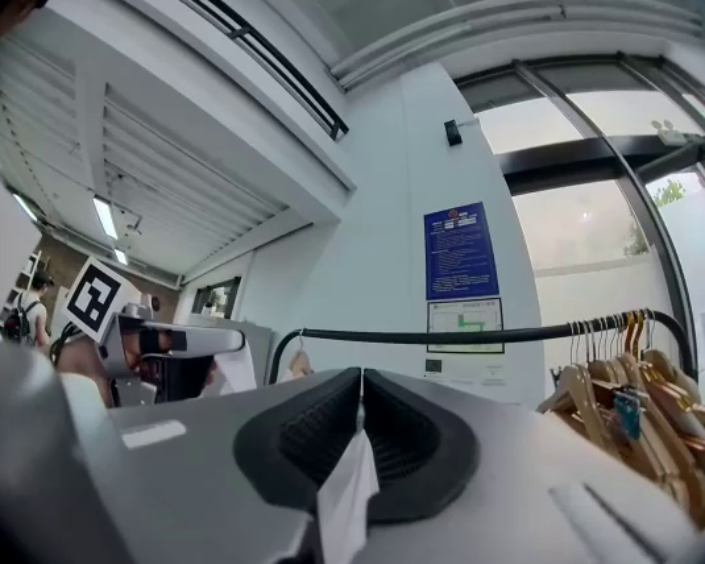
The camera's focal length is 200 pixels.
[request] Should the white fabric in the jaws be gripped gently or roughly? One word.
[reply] Gently
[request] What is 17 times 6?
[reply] 102
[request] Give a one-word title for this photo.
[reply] Gripper
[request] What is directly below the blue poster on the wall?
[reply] A framed green-and-white plan
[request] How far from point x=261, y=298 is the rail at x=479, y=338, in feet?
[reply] 6 feet or so.
